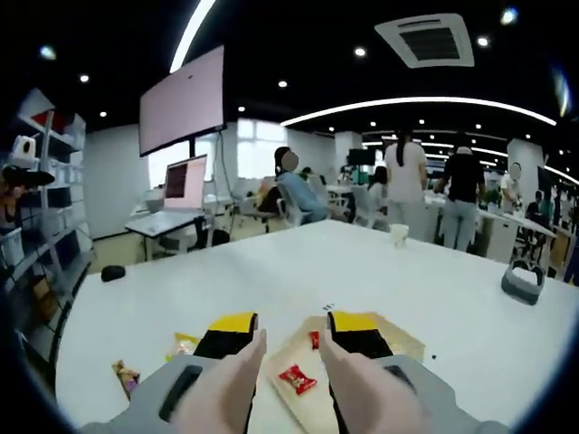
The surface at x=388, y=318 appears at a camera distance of 29.7 cm.
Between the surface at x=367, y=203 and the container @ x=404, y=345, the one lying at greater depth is the surface at x=367, y=203.
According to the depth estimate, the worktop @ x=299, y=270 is 50.4 cm from the camera.
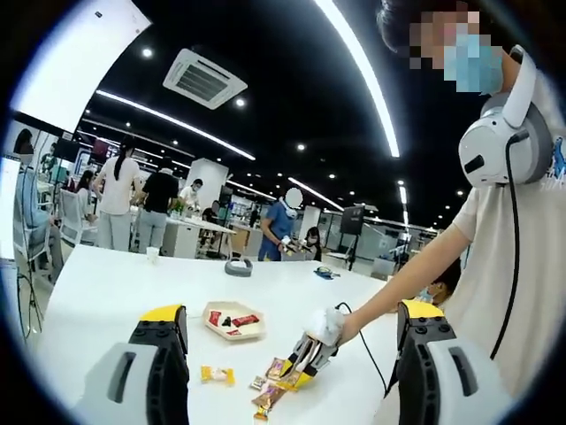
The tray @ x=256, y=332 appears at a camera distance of 46.8 cm.
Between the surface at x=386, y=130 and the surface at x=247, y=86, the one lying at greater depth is the surface at x=386, y=130.
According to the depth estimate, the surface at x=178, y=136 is 426.5 cm from the camera.
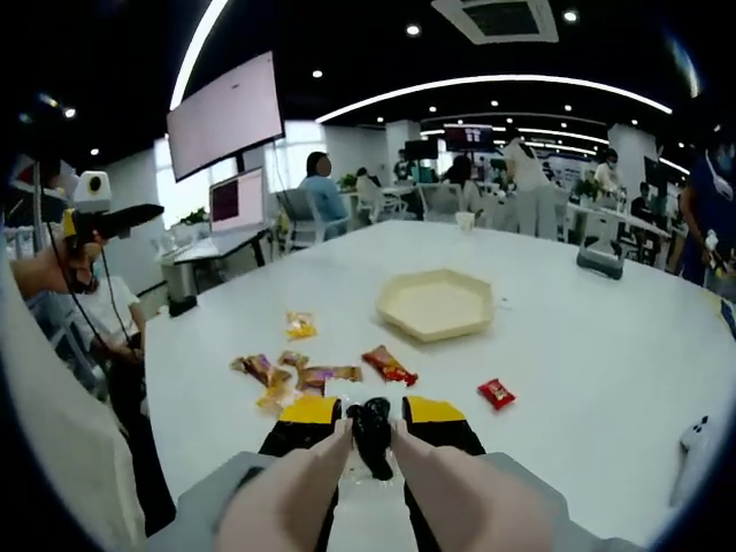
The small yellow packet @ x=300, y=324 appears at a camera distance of 40.2 cm.
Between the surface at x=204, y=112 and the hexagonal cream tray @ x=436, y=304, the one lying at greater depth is the surface at x=204, y=112.
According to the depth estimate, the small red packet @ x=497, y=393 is 23.0 cm from the camera.
